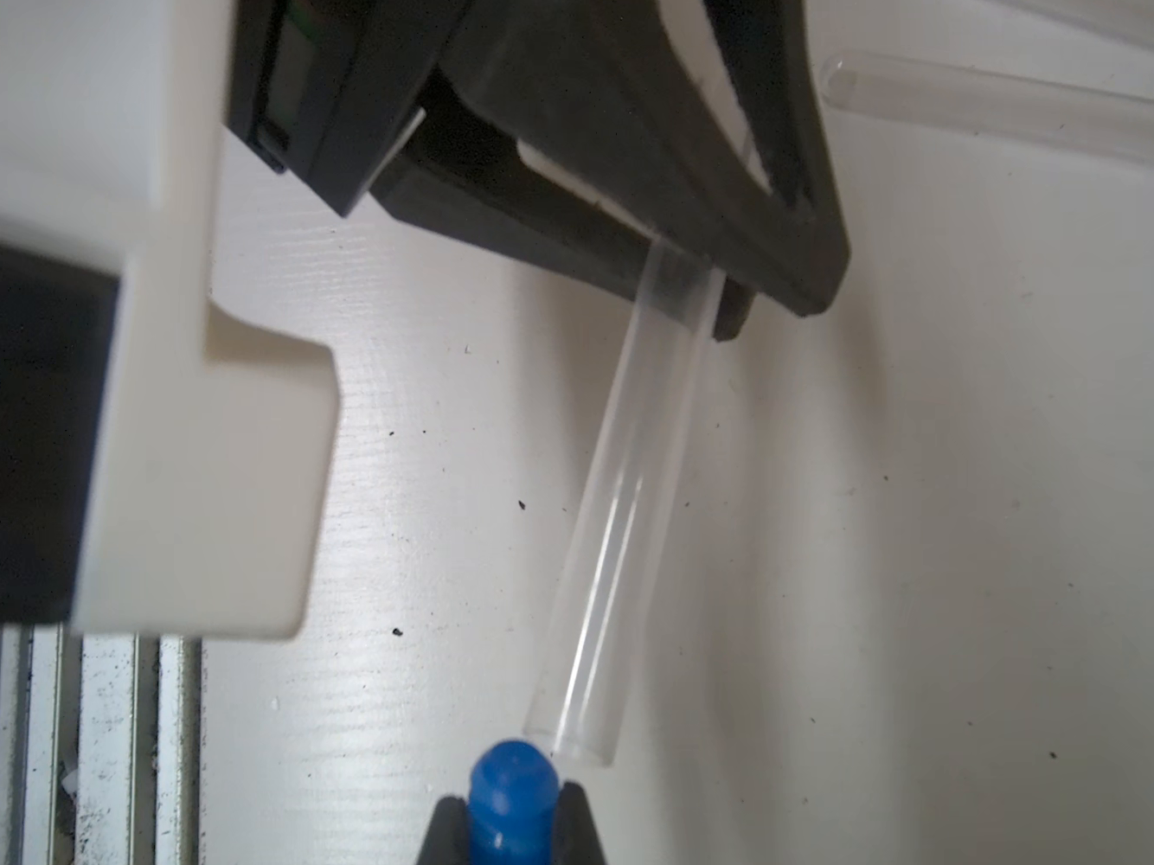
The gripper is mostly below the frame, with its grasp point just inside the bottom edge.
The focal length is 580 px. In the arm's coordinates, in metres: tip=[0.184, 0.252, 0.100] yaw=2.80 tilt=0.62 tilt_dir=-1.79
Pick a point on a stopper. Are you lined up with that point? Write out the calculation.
Stopper: at (509, 834)
Where the gripper would land if lowered vertically: (495, 830)
Offset right in the image ≈ 0.003 m
Offset up in the image ≈ 0.003 m
Image right, in the arm's axes = (cos(yaw), sin(yaw)) = (cos(2.80), sin(2.80)) = (-0.942, 0.335)
Image up, in the arm's axes = (-sin(yaw), cos(yaw)) = (-0.335, -0.942)
Move = offset right × image right + offset up × image up = 0.003 × (-0.942, 0.335) + 0.003 × (-0.335, -0.942) = (-0.004, -0.002) m
Goal = tip + move = (0.184, 0.252) + (-0.004, -0.002) = (0.180, 0.250) m
Length of the move = √((-0.004)² + (-0.002)²) = 0.004 m
Lined up (within 0.02 m)? 0.004 < 0.02, so yes
